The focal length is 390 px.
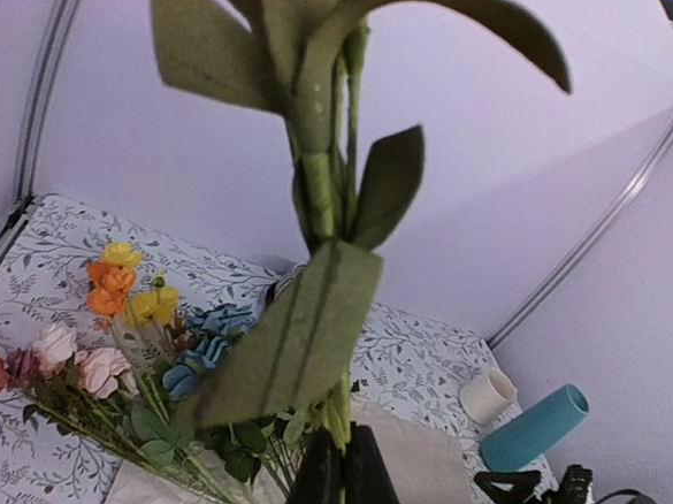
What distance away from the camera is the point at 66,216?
545 mm

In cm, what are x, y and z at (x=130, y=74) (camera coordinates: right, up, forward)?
(-30.3, 25.9, 48.1)

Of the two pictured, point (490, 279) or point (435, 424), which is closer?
point (435, 424)

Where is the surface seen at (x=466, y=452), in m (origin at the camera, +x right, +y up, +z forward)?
(0.241, -0.376, 0.640)

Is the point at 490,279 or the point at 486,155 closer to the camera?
the point at 486,155

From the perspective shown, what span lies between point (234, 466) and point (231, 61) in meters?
0.40

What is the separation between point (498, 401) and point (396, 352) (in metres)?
0.23

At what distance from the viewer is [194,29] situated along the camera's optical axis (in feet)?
0.24

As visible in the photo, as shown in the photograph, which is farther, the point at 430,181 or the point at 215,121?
the point at 430,181

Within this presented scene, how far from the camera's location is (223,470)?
0.40 meters

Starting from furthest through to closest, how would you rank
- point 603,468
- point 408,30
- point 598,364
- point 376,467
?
point 598,364, point 603,468, point 408,30, point 376,467

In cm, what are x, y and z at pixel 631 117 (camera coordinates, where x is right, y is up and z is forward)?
(67.0, 30.1, 68.0)

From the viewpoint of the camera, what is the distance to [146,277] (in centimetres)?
56.2

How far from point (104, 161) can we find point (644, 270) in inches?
44.91

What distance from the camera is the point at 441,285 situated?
0.89m

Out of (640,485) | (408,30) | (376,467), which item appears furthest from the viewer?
(640,485)

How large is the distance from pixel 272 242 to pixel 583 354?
0.79 meters

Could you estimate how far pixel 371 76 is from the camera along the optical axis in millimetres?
562

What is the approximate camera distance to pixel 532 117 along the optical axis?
2.132ft

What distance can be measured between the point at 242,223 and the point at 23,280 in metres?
0.38

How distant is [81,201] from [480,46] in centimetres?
73.0

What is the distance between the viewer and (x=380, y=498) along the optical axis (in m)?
0.06

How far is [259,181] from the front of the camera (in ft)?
2.10
